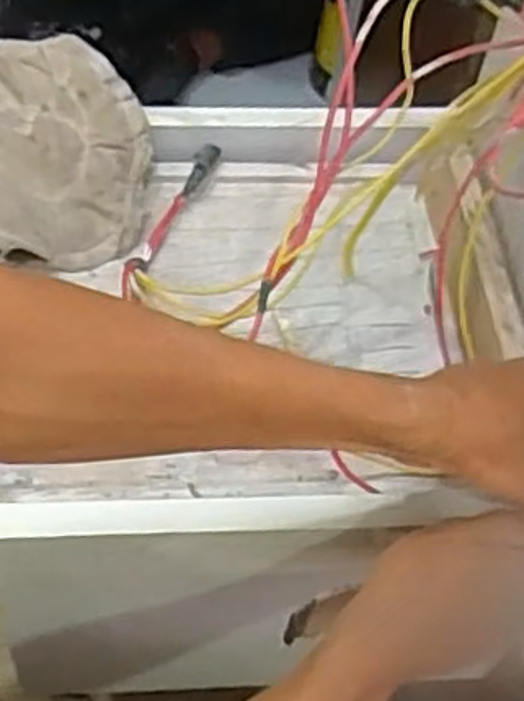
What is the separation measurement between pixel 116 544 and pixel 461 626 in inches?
7.28

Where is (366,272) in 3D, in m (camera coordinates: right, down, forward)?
(0.071, -0.052, 0.670)

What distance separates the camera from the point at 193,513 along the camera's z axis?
1.620ft

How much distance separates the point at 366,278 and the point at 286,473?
173mm

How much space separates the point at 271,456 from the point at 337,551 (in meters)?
0.069

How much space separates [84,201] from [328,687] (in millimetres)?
393

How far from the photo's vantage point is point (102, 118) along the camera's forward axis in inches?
26.79

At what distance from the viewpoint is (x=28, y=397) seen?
13.29 inches

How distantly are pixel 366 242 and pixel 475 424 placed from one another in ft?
0.930

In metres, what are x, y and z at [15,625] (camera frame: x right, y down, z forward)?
(-0.154, 0.170, 0.557)

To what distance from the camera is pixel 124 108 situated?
689 mm

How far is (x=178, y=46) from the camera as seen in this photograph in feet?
4.607

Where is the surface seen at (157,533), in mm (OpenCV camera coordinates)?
(-56, 98, 489)

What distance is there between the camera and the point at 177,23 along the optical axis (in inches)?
54.83

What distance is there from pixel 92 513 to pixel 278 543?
103mm

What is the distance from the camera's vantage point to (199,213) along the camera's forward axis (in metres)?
0.687

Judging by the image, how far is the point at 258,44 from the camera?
4.755ft

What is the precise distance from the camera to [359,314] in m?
0.643
